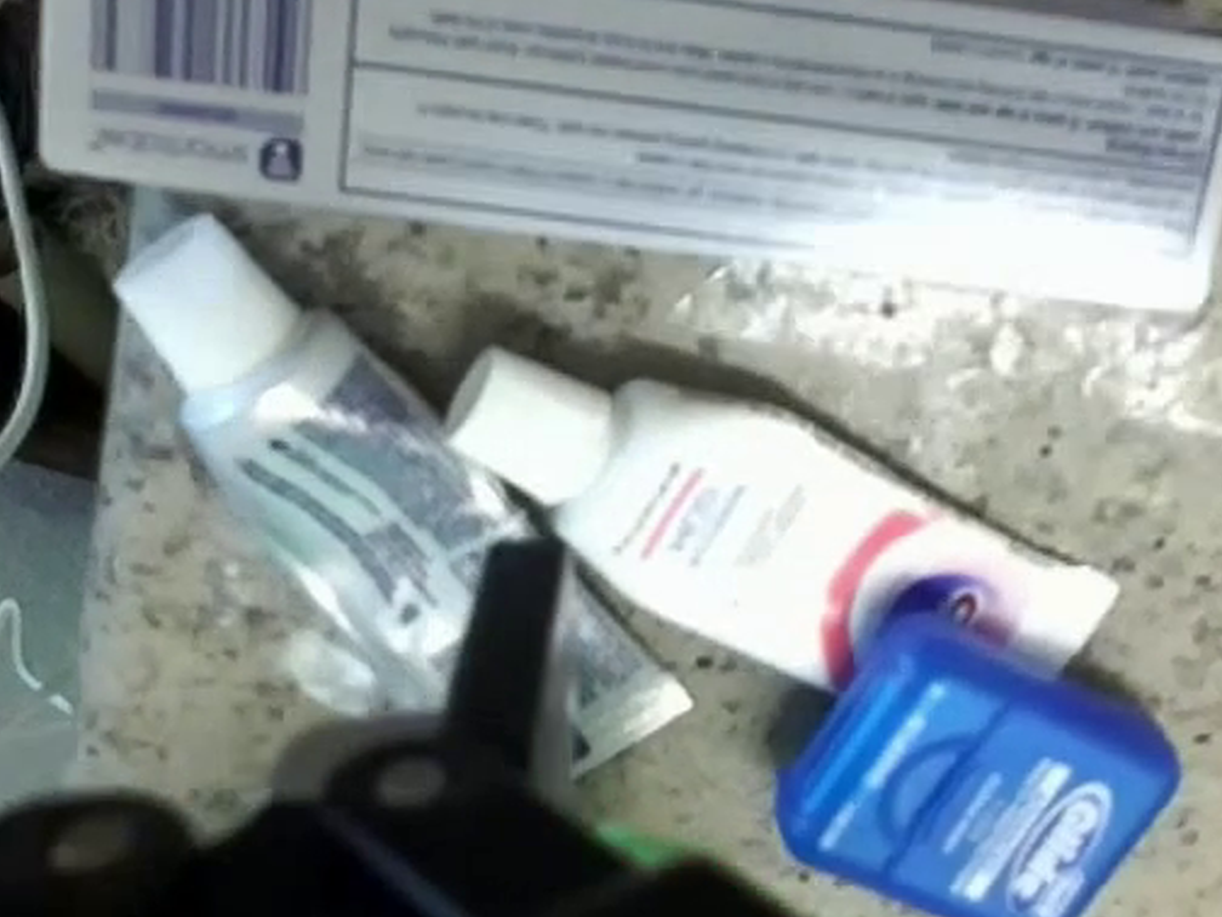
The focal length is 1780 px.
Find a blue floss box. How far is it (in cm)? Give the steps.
Location: (983, 779)
Endpoints: (920, 908), (1032, 671)
Size in the image = √((1032 - 920)² + (908 - 671)²) = 262 px
True size ≈ 3.9 cm
Distance from the camera = focal length · true size / size in the image = 1780 · 3.9 / 262 = 26.5 cm
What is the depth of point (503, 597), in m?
0.143
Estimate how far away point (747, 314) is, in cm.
25.1
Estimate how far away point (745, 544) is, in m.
0.254
